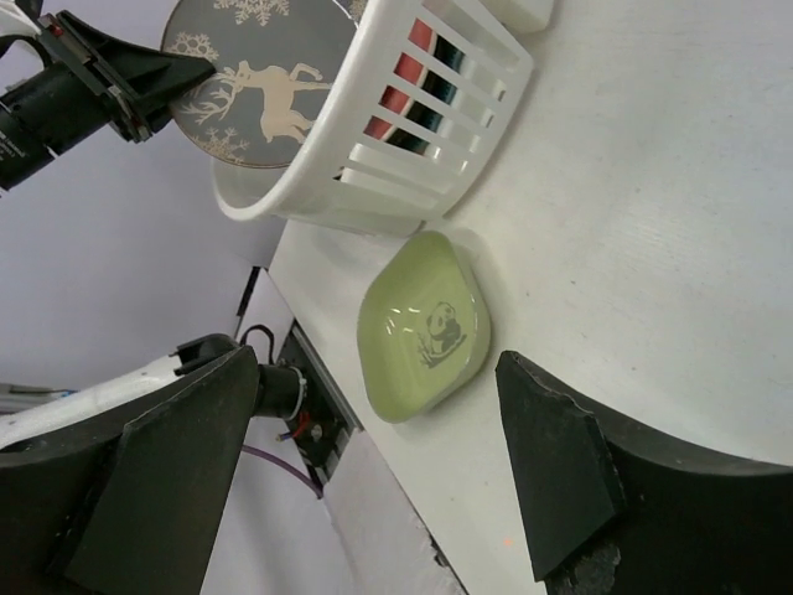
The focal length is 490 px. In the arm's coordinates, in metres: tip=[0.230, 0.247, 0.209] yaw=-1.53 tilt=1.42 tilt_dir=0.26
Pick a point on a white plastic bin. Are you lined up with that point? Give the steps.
White plastic bin: at (348, 180)
Spot straight below the gripper: (674, 427)
Gap right in the image ~ -0.140 m
Gap up in the image ~ 0.188 m
Image right, in the arm's axes = (cos(yaw), sin(yaw)) = (cos(-1.53), sin(-1.53)) = (0.041, -0.999)
Image up, in the arm's axes = (-sin(yaw), cos(yaw)) = (0.999, 0.041)
Move = gap right * image right + gap up * image up = -0.140 * (0.041, -0.999) + 0.188 * (0.999, 0.041) = (0.182, 0.148) m
New position = tip + move = (0.230, 0.247) + (0.182, 0.148) = (0.412, 0.395) m
Length of the move = sqrt(0.182**2 + 0.148**2) = 0.235 m
Lined up (within 0.02 m)? 0.235 >= 0.02, so no
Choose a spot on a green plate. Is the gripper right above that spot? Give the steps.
Green plate: at (425, 319)
Spot straight below the gripper: (674, 427)
Gap right in the image ~ -0.190 m
Gap up in the image ~ 0.120 m
Image right, in the arm's axes = (cos(yaw), sin(yaw)) = (cos(-1.53), sin(-1.53)) = (0.041, -0.999)
Image up, in the arm's axes = (-sin(yaw), cos(yaw)) = (0.999, 0.041)
Move = gap right * image right + gap up * image up = -0.190 * (0.041, -0.999) + 0.120 * (0.999, 0.041) = (0.112, 0.195) m
New position = tip + move = (0.230, 0.247) + (0.112, 0.195) = (0.342, 0.442) m
Length of the move = sqrt(0.112**2 + 0.195**2) = 0.225 m
Lined up (within 0.02 m)? 0.225 >= 0.02, so no
